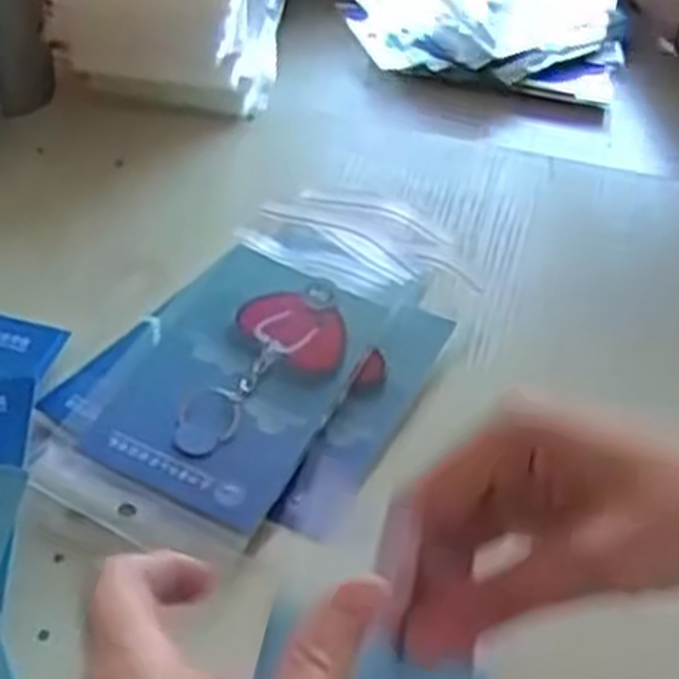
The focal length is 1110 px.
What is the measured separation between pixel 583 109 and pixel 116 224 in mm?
327

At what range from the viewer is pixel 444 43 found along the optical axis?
77.2cm

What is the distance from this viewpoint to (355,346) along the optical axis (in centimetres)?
50.8

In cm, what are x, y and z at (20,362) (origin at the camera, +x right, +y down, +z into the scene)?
(-13.7, 1.0, 48.6)

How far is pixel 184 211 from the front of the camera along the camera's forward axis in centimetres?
61.2

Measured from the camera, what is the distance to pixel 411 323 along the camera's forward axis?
1.721 ft

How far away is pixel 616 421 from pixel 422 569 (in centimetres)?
7.4

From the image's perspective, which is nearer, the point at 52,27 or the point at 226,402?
the point at 226,402

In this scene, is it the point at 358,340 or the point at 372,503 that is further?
the point at 358,340

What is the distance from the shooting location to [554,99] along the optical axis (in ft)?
2.476

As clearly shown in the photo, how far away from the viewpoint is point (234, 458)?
1.488 ft

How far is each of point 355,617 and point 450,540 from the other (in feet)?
0.231

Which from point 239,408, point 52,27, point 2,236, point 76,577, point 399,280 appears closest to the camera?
point 76,577

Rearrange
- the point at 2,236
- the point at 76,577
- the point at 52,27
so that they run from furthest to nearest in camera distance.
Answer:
the point at 52,27, the point at 2,236, the point at 76,577

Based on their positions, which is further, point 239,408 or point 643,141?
point 643,141

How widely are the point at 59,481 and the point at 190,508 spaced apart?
52 mm

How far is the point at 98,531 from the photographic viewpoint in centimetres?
42.8

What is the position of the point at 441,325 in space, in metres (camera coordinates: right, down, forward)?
(0.049, -0.007, 0.529)

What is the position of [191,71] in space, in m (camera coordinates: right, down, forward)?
(-0.088, -0.161, 0.671)

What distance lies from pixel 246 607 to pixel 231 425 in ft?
0.258

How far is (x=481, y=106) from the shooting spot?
28.96 inches

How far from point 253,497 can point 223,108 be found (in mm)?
325

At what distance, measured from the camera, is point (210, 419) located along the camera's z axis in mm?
462
